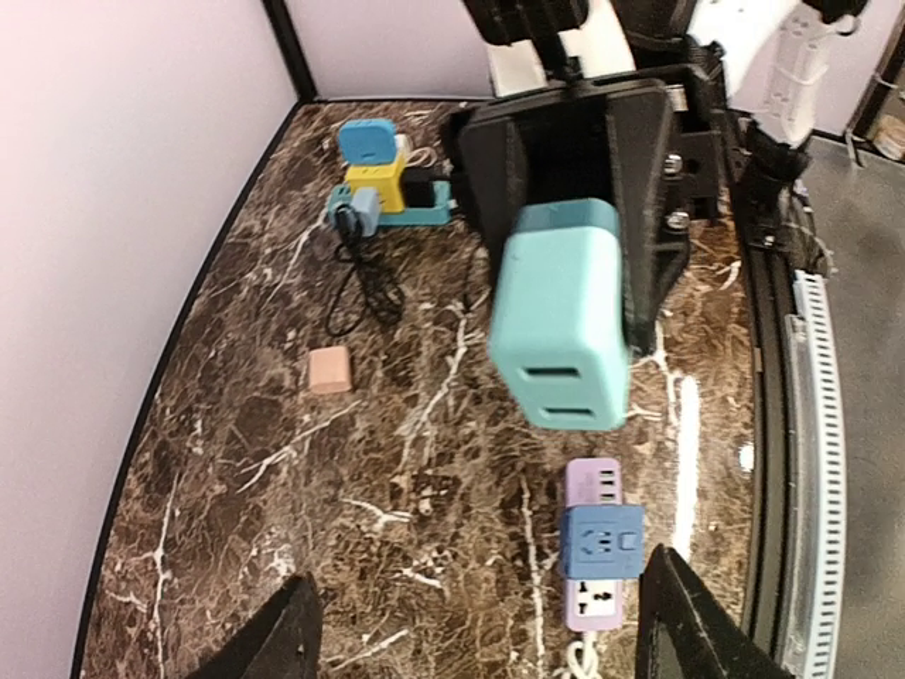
With respect to the fingers, the dark-blue cube plug located at (601, 536) is located on the right.
For the fingertips to be even with the dark-blue cube plug located at (601, 536), the arm must advance eighteen centimetres.
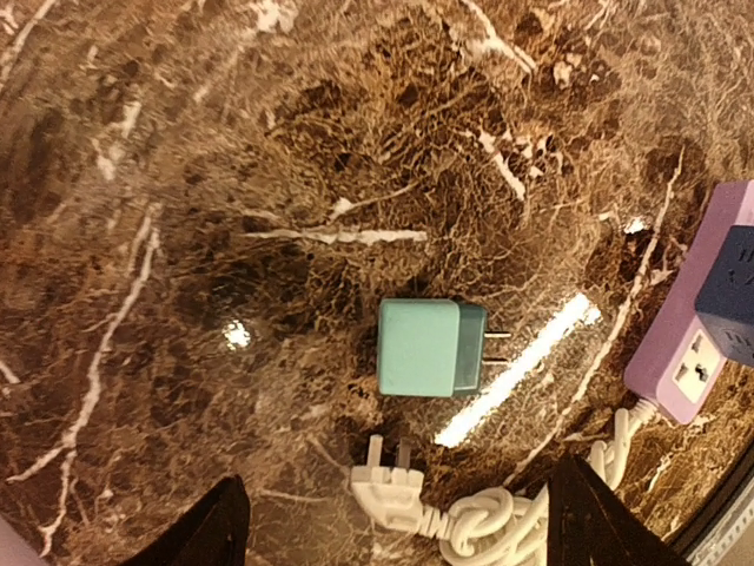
With respect to the fingers, the teal plug is located on the right.
For the fingertips to be even with the teal plug, the arm must advance eight centimetres.
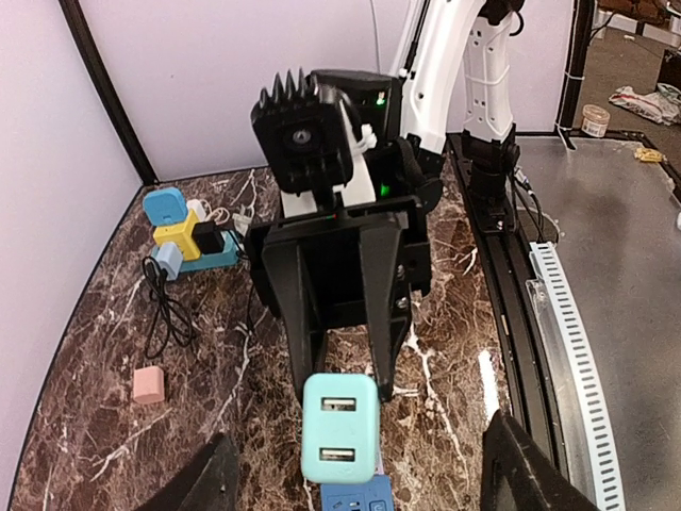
With respect to the fingers, the pink plug is located on the left.
For the fingertips to be even with the pink plug, the arm must advance twenty-six centimetres.
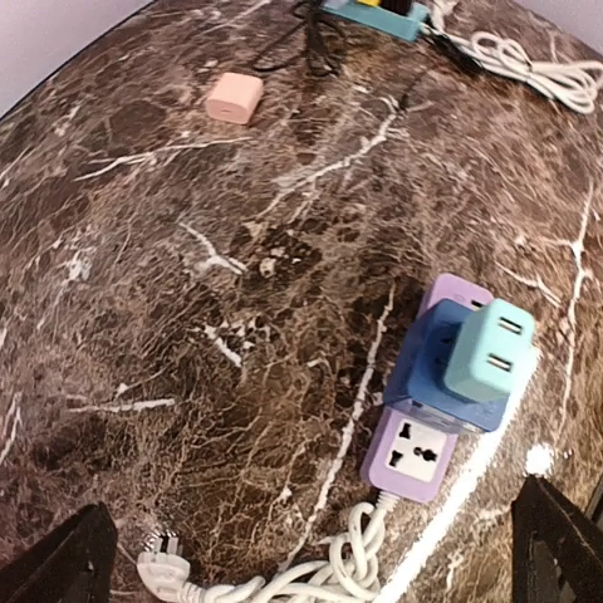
With respect to the fingers, the teal plug located at (489, 357) is located on the right.
For the fingertips to be even with the pink charger located at (233, 101), the arm must advance thirty-four centimetres.
